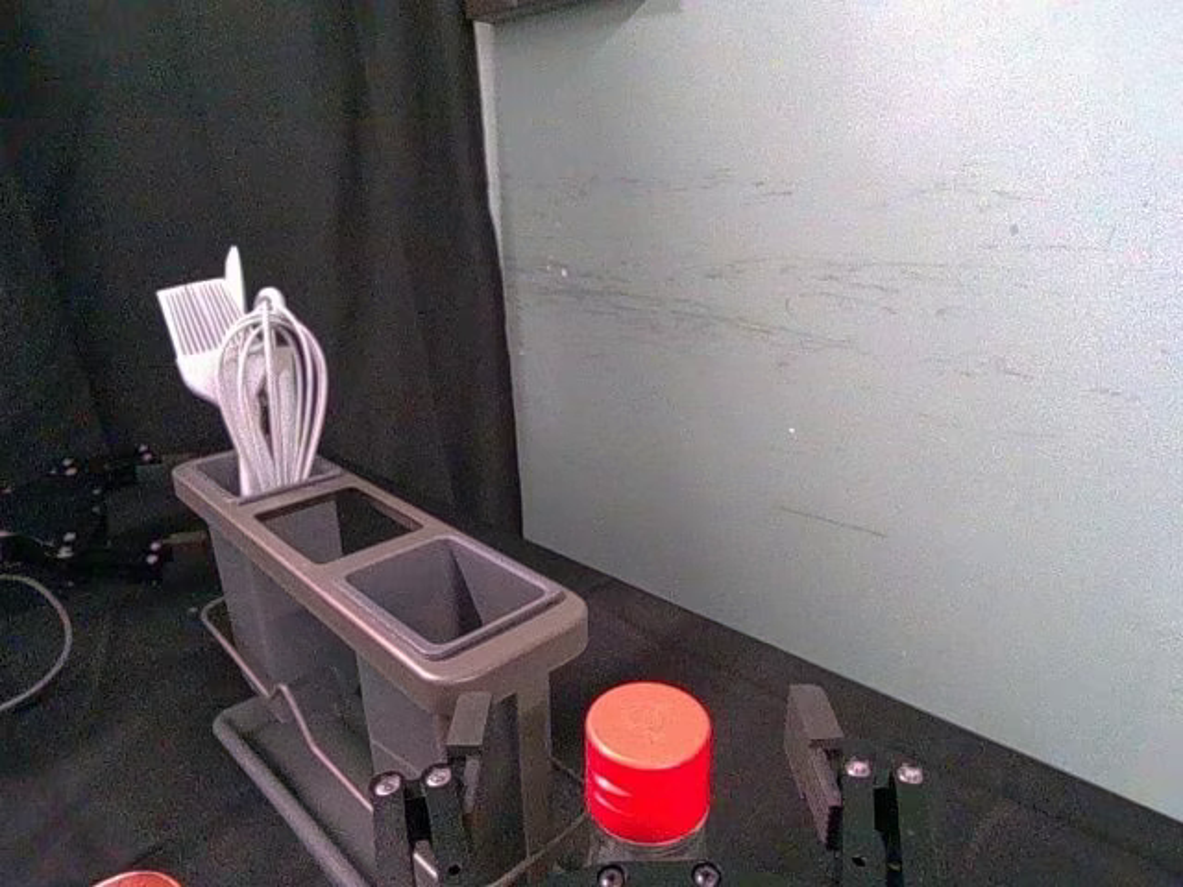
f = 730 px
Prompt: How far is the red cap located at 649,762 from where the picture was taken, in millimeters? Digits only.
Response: 157

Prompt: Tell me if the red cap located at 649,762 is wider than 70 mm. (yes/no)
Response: No

